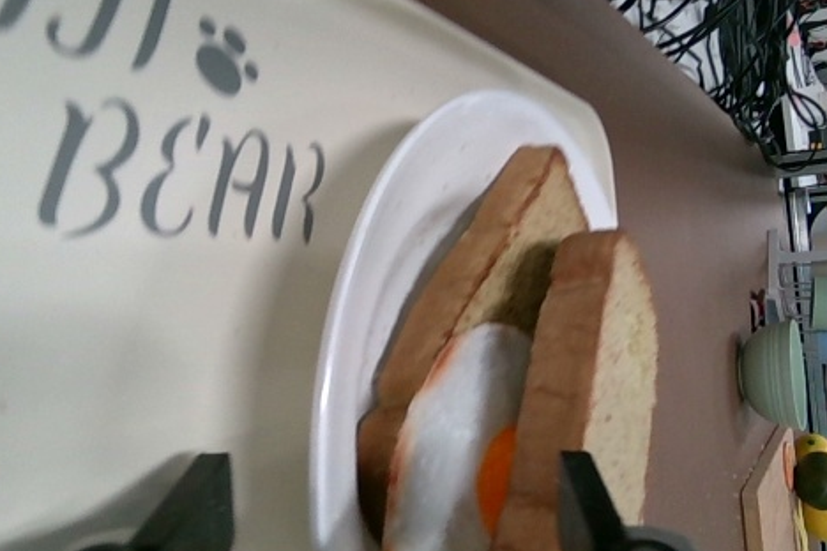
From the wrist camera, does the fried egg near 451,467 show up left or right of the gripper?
Right for the fried egg near 451,467.

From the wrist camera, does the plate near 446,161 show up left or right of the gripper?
Right for the plate near 446,161.

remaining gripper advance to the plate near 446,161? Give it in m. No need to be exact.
About 0.06 m, forward only.

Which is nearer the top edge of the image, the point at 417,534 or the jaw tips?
The jaw tips are nearer the top of the image than the point at 417,534.

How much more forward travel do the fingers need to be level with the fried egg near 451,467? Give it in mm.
25 mm from the fingertips.

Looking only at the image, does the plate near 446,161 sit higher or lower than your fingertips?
The plate near 446,161 is higher in the image.

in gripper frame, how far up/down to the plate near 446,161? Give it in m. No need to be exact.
The gripper should go 0.08 m up.

